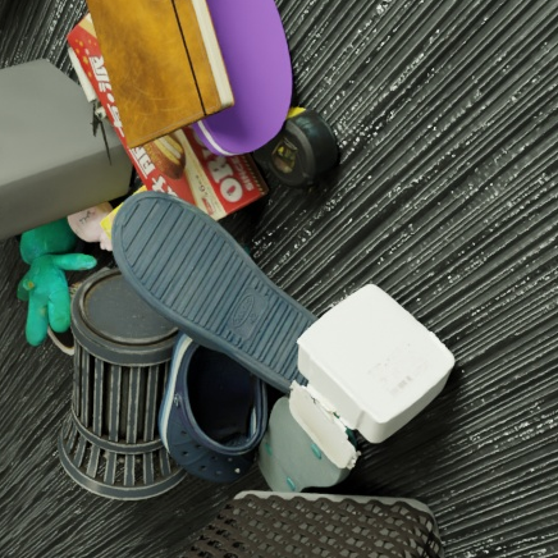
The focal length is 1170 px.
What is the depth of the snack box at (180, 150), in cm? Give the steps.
Edges: (67, 33), (260, 198)
Actual size ≈ 24.6 cm
Size in pixels = √((260 − 67)² + (198 − 33)²) = 254 px
Depth = focal length × actual size / size in pixels = 1170 × 24.6 / 254 = 113.3 cm
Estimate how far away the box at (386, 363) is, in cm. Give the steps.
Edges: (321, 316), (418, 413)
Actual size ≈ 12.1 cm
Size in pixels = √((418 − 321)² + (413 − 316)²) = 137 px
Depth = focal length × actual size / size in pixels = 1170 × 12.1 / 137 = 103.3 cm
